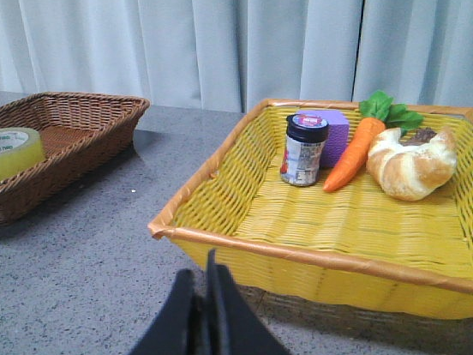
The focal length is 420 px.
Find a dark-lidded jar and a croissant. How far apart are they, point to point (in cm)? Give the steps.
Dark-lidded jar: pixel (306, 129), depth ≈ 48.1 cm
Croissant: pixel (409, 172), depth ≈ 45.4 cm
Offset in the image plane ≈ 11.3 cm
Depth offset = 48.1 - 45.4 = 2.7 cm
Total distance = √(offset in the image plane² + depth offset²) = √(11.3² + 2.7²) = 11.6 cm
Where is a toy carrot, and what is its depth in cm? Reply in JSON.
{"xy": [380, 115], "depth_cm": 56.9}
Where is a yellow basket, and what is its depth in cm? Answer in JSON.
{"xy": [356, 246], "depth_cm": 40.9}
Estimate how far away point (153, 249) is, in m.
0.437
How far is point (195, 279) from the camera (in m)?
0.104
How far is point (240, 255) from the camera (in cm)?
31.2
